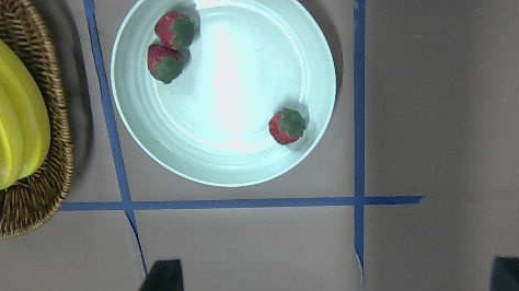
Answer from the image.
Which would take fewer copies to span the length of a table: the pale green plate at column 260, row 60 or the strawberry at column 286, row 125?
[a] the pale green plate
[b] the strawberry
[a] the pale green plate
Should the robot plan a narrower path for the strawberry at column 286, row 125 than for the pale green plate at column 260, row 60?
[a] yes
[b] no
[a] yes
